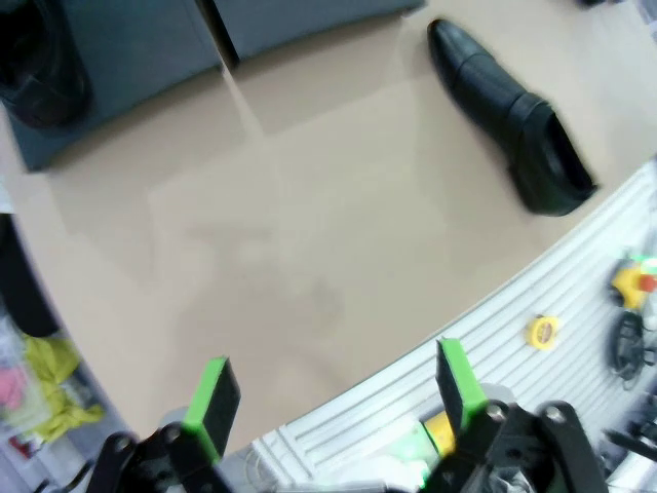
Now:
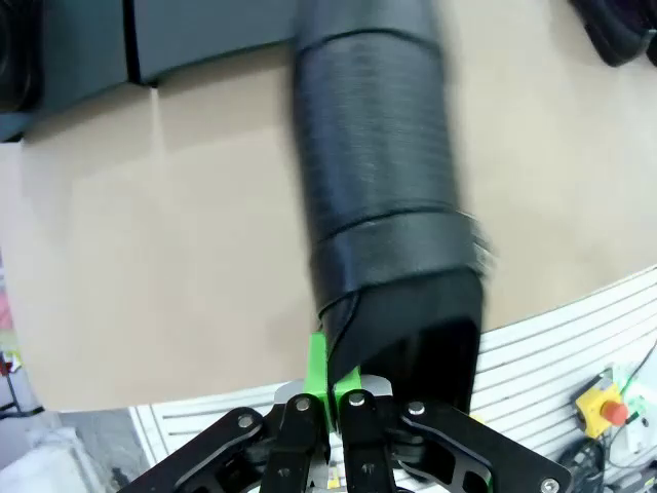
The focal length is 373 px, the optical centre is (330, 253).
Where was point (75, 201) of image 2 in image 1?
[161, 215]
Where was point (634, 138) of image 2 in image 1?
[614, 64]
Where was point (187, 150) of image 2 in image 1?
[291, 130]
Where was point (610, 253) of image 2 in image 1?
[621, 157]
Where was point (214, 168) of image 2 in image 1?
[327, 143]
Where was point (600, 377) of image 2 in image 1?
[622, 259]
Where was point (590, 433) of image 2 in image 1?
[629, 305]
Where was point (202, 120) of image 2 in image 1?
[298, 97]
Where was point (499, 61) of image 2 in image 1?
[517, 17]
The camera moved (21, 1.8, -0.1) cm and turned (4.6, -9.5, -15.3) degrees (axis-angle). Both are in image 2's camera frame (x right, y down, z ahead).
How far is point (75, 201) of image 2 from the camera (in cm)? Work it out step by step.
Match in image 1: (161, 215)
Lens distortion: too large to triangulate
Estimated depth ≈ 37.5 cm
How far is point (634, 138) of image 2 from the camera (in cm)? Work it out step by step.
Match in image 1: (614, 64)
Lens distortion: too large to triangulate
Estimated depth ≈ 39.2 cm
